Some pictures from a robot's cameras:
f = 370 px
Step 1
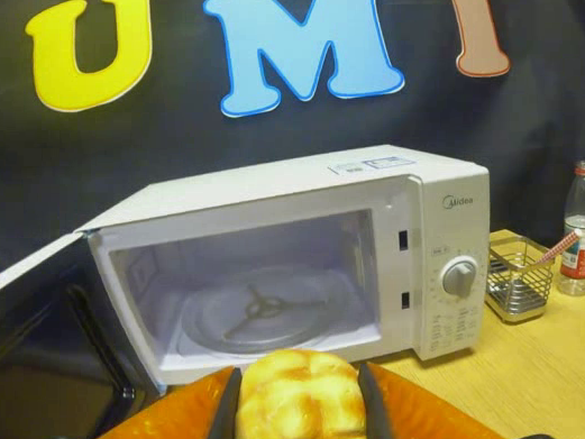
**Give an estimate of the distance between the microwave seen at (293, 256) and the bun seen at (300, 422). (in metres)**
0.469 m

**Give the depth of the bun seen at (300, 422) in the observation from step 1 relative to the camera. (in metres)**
0.100 m

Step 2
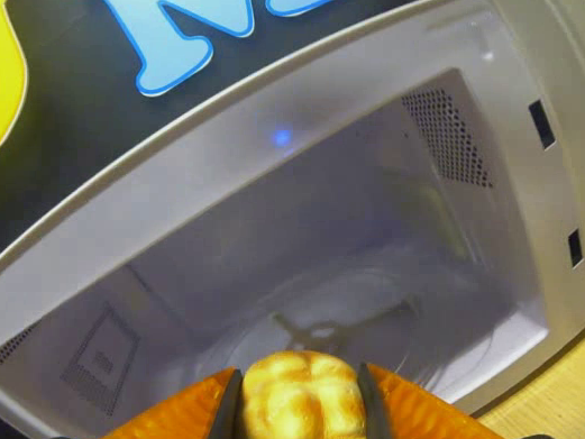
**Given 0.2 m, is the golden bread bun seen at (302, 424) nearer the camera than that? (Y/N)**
Y

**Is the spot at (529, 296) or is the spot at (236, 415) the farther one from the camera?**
the spot at (529, 296)

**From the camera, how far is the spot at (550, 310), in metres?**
0.156 m

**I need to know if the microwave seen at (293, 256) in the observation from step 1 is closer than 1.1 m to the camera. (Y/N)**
Y

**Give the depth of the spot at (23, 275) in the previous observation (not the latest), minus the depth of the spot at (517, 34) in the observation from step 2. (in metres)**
0.098 m

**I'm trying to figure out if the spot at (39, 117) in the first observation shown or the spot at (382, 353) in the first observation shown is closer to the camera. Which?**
the spot at (382, 353) in the first observation shown

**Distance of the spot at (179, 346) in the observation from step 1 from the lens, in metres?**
0.384 m

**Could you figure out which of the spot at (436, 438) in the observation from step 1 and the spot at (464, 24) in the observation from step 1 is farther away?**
the spot at (464, 24) in the observation from step 1

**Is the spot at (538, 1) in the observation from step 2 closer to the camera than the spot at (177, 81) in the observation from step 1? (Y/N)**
Y

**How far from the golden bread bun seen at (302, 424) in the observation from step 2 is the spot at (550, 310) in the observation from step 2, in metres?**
0.148 m

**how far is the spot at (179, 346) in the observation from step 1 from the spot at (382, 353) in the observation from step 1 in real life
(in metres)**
0.229 m

